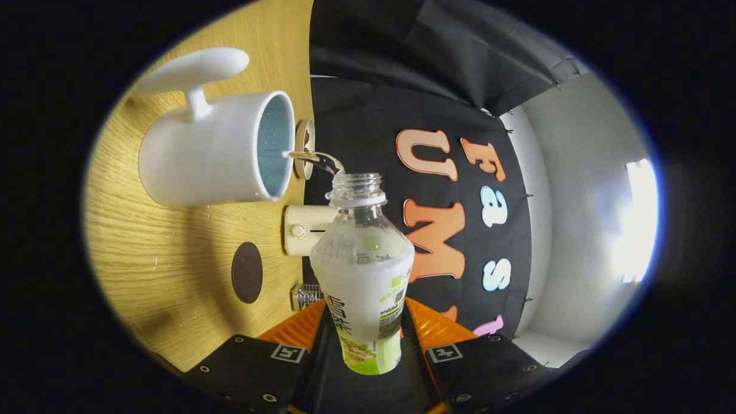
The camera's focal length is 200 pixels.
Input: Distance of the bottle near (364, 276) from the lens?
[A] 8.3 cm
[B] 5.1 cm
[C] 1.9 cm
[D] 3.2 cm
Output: A
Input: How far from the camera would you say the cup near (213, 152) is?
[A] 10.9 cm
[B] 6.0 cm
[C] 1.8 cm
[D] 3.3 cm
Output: B
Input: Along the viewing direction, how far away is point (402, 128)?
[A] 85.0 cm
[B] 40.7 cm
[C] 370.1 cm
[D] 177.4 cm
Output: A
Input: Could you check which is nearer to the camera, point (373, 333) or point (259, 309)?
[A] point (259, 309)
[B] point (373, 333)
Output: B
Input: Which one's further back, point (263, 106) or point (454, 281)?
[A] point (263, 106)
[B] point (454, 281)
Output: B
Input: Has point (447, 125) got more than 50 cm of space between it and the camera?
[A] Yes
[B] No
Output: A
